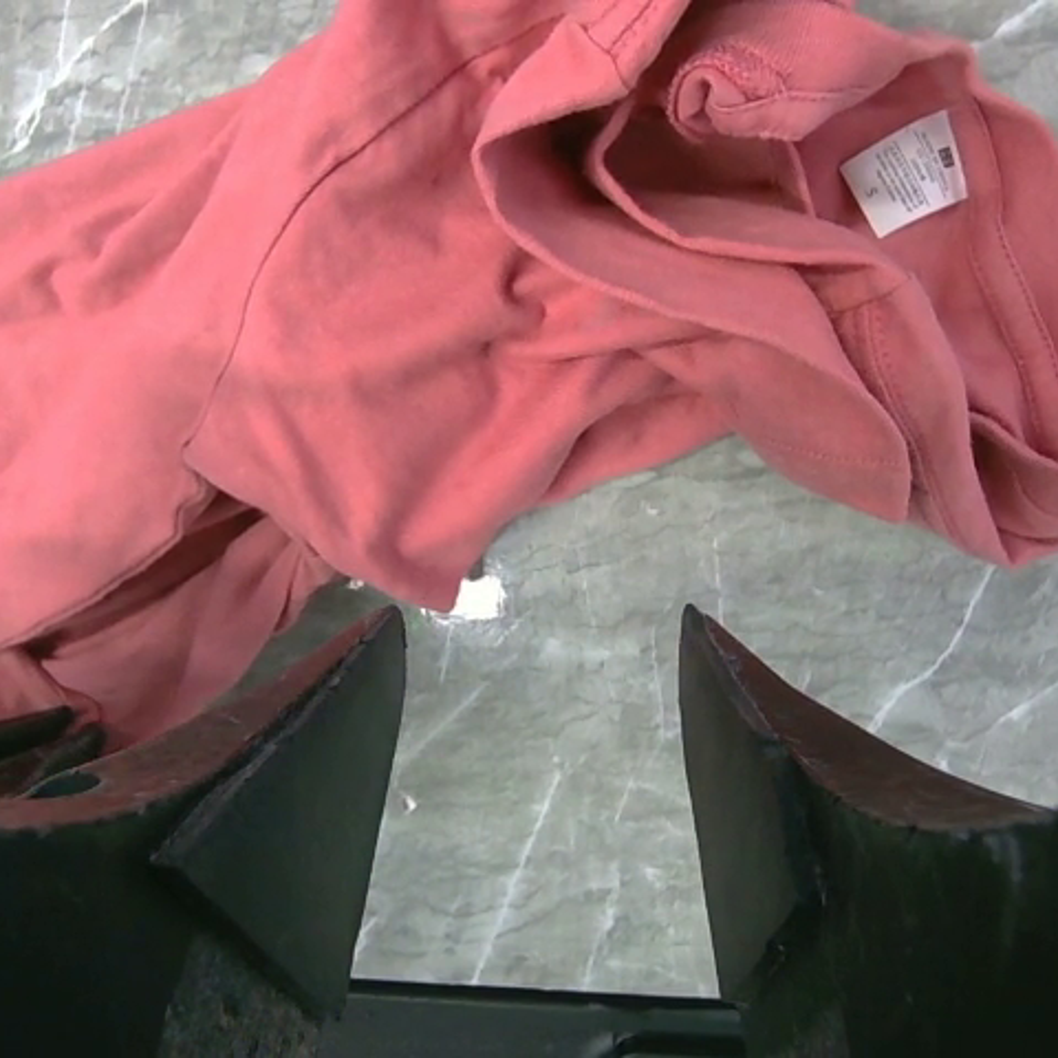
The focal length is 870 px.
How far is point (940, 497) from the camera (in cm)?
22.3
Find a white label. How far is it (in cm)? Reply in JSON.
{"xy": [907, 177], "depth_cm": 24.3}
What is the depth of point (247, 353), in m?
0.222
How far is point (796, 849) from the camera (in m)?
0.071
